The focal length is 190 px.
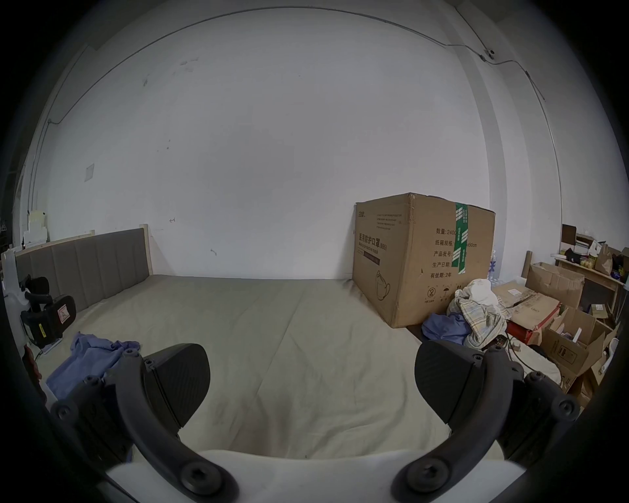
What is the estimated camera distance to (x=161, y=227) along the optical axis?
1.046 meters

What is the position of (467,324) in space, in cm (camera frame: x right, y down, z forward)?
(50.4, 23.8, 44.7)

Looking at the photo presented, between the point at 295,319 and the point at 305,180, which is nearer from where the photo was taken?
the point at 295,319

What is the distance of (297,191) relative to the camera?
1105 mm

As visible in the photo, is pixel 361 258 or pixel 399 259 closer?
pixel 399 259

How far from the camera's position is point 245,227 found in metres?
1.115

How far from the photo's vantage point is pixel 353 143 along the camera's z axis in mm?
1070

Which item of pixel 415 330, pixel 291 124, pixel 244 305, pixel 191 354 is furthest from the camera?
pixel 291 124

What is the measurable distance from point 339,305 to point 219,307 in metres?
0.544

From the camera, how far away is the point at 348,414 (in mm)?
292

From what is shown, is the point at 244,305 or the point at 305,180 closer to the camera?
the point at 244,305

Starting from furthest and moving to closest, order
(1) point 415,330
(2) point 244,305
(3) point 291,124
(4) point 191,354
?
(3) point 291,124 > (2) point 244,305 > (1) point 415,330 > (4) point 191,354

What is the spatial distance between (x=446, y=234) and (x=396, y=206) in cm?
21.8

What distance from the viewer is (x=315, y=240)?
3.848 feet

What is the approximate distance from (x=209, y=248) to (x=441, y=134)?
6.483ft

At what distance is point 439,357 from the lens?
0.213 ft

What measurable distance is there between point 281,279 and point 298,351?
681mm

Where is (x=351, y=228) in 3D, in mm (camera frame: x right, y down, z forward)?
(238, -151, 1180)

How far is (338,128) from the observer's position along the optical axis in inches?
41.03

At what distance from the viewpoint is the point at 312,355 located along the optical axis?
0.493 meters

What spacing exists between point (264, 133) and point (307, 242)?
30.19 inches

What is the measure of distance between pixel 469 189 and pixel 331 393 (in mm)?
1797

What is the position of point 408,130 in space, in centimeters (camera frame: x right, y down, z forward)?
(68.8, -89.2, 106.7)
